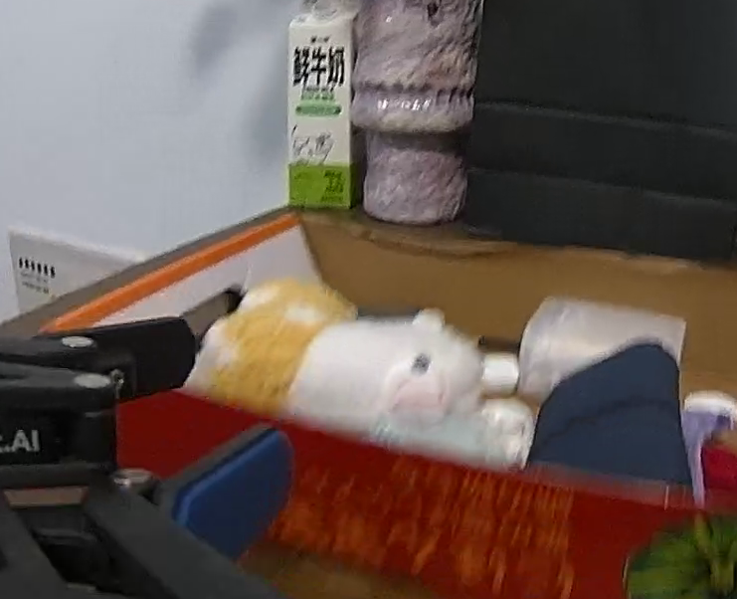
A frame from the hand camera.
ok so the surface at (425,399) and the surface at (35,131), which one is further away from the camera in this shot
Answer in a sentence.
From the camera's viewpoint, the farther of the surface at (425,399) and the surface at (35,131) is the surface at (35,131).

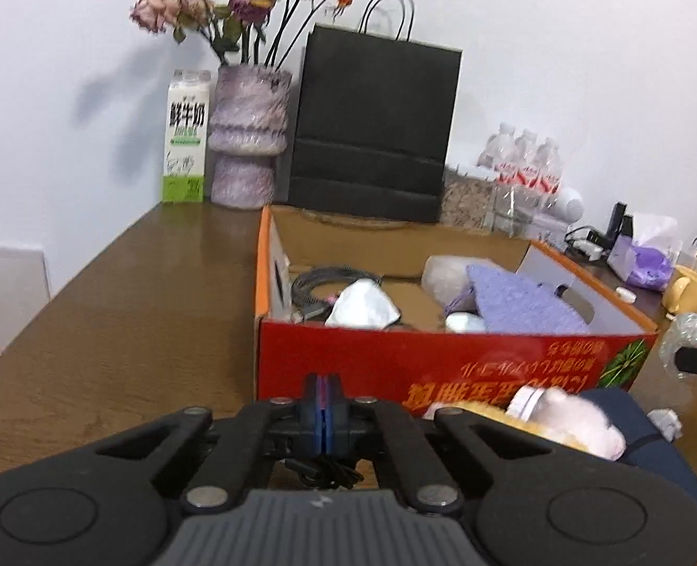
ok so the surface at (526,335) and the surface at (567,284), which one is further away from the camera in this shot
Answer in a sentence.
From the camera's viewpoint, the farther of the surface at (526,335) and the surface at (567,284) is the surface at (567,284).

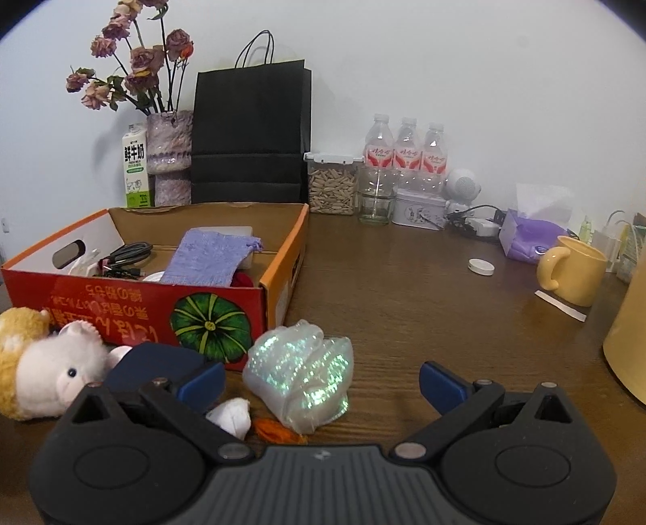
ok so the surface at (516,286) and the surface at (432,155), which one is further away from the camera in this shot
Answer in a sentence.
From the camera's viewpoint, the farther of the surface at (516,286) and the surface at (432,155) is the surface at (432,155).

